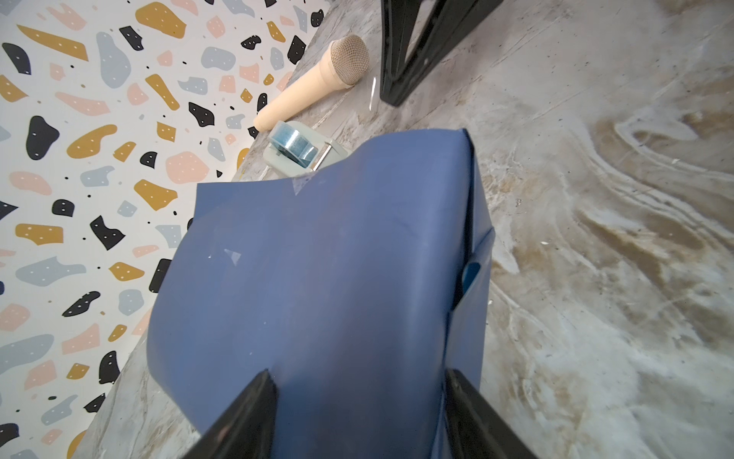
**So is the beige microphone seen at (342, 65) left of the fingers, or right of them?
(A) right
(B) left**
B

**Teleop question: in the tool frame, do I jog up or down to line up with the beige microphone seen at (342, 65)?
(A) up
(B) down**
A

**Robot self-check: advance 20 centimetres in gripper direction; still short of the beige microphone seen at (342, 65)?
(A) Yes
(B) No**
A

